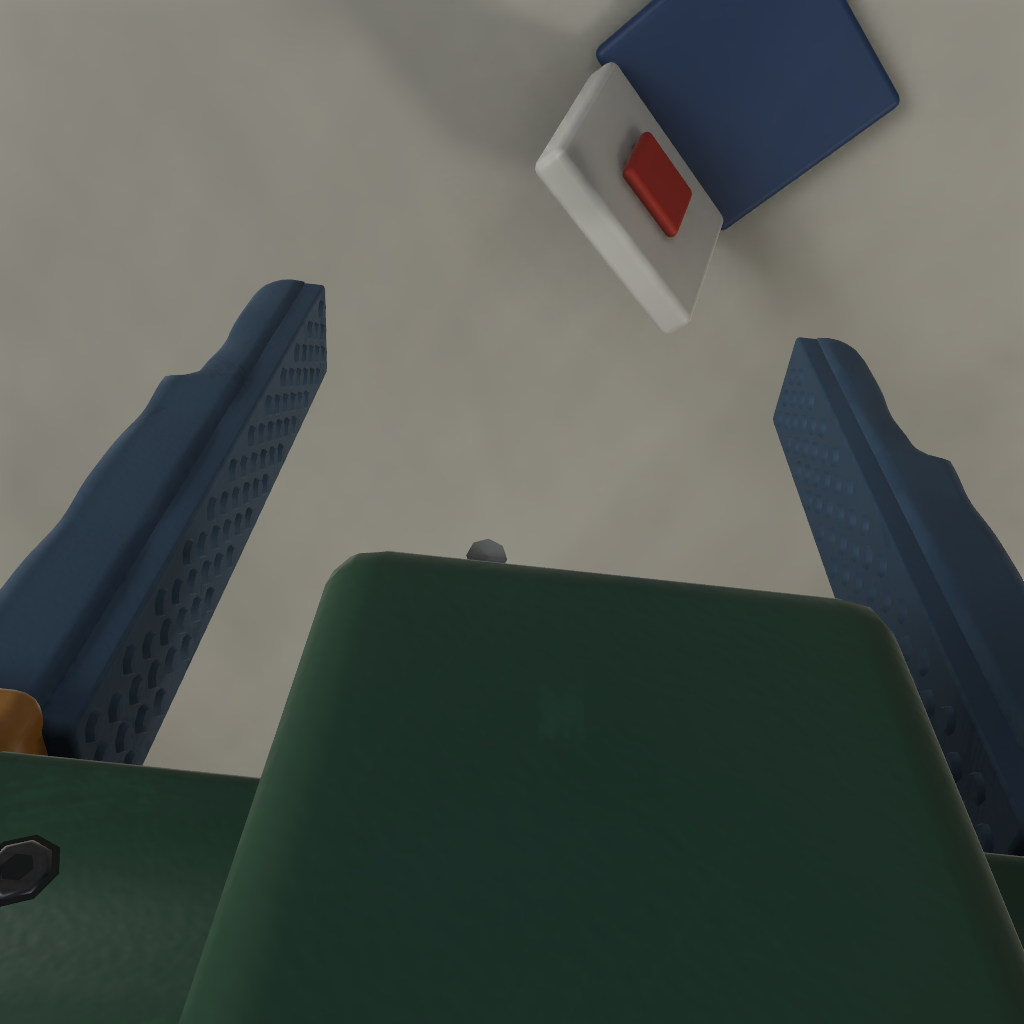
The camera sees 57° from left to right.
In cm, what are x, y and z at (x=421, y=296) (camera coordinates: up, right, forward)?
(5.7, -2.4, 24.7)

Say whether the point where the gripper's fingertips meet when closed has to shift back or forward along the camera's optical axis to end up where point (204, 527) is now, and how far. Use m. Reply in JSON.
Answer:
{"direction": "back", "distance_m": 0.057}

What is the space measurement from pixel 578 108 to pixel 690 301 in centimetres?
4.6

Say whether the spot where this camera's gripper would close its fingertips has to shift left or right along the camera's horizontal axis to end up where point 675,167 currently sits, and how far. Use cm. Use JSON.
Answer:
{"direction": "right", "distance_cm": 2.9}

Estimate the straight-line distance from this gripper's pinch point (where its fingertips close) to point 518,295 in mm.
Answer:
84

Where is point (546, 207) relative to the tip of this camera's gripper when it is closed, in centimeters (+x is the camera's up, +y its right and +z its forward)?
(4.7, 0.1, 6.6)

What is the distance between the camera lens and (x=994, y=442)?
26.3cm

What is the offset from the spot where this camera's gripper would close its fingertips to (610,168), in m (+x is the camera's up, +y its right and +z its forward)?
(0.042, 0.012, 0.024)

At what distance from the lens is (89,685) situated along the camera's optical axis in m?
0.08

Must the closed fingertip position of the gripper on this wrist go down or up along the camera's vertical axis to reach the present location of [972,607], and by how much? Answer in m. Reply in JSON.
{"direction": "down", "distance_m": 0.039}

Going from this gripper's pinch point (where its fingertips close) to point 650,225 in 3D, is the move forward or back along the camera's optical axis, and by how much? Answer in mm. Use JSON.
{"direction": "forward", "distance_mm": 30}

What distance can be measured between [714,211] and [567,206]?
0.05m

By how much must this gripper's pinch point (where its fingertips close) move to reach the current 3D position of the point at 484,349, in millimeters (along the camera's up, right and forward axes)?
(16, -15, 89)

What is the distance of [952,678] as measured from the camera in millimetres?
95

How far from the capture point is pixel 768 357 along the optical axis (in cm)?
25.2

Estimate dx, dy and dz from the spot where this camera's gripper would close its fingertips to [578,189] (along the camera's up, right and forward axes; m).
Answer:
(0.035, 0.005, 0.017)

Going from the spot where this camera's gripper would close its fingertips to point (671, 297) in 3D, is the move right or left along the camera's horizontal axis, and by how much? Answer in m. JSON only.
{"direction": "right", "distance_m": 0.025}

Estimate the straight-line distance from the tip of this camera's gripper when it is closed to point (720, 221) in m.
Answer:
0.08

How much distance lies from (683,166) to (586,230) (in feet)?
0.14

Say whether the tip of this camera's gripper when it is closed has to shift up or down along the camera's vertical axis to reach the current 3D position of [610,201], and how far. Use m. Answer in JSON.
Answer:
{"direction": "up", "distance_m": 0.034}
